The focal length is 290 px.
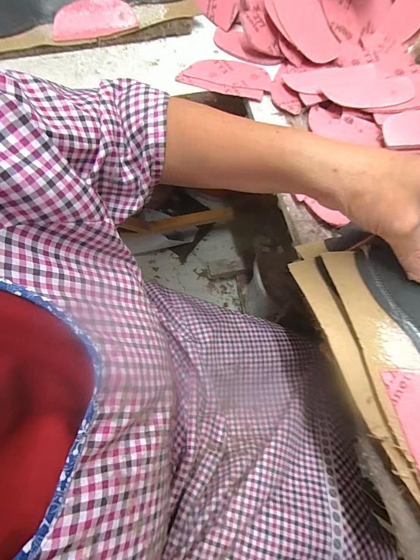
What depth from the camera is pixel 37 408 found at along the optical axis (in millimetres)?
194

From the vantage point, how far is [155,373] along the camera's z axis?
0.263 m

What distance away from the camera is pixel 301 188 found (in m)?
0.237

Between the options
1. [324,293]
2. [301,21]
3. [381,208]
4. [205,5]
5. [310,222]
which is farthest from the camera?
[205,5]

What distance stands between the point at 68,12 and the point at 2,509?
0.639 m

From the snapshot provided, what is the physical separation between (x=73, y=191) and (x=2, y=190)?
0.044 metres

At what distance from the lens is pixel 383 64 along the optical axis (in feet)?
1.429

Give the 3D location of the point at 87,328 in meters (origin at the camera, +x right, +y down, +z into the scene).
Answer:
(-0.093, 0.035, 0.218)

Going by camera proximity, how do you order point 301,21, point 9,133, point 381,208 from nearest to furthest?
point 9,133, point 381,208, point 301,21

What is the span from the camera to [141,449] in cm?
23.4

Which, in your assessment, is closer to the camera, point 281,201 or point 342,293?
point 342,293

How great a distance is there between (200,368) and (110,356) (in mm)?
240

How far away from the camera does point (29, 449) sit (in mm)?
187

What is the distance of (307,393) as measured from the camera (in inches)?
21.14

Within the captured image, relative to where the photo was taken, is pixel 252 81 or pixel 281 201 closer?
pixel 281 201

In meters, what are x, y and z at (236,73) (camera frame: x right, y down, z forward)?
(0.041, -0.326, 0.444)

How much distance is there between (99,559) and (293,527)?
0.314m

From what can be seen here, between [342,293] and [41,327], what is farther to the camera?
[342,293]

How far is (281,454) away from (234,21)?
70.6 centimetres

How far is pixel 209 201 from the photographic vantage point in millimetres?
1230

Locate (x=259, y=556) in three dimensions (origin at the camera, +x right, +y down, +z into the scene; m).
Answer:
(0.060, 0.339, 0.380)

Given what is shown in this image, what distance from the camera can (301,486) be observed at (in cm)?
43.8

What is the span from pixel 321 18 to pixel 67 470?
25.74 inches
